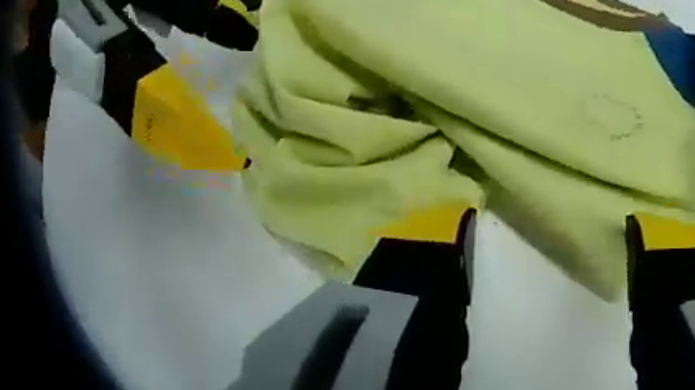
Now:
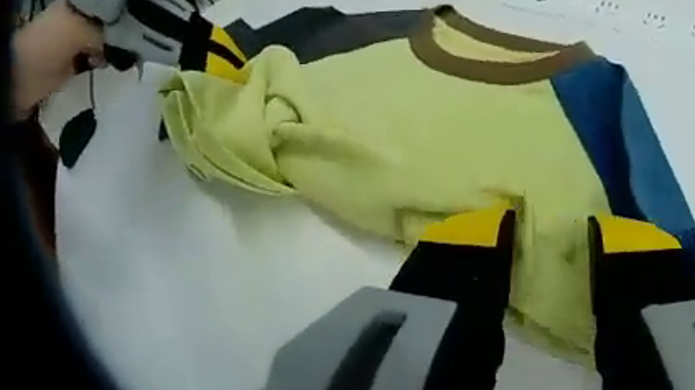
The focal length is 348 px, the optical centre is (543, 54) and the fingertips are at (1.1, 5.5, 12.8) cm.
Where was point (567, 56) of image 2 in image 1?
[654, 20]
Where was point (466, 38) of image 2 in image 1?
out of view
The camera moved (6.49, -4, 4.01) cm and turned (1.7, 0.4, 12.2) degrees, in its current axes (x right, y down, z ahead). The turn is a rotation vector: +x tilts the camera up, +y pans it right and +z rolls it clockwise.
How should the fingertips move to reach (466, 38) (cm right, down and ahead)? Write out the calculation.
Same point in image 1: out of view, so can't triangulate
Depth ≈ 25.7 cm
Right of the camera = (x - centre x) × depth / focal length = (466 - 543) × 25.7 / 348 = -5.7 cm
Down from the camera = (y - centre y) × depth / focal length = (38 - 54) × 25.7 / 348 = -1.2 cm
Offset = (right, down, depth) - fingertips = (-5.7, -1.2, 25.7) - (1.1, 5.5, 12.8) = (-6.8, -6.7, 12.9) cm
Between the fingers? no
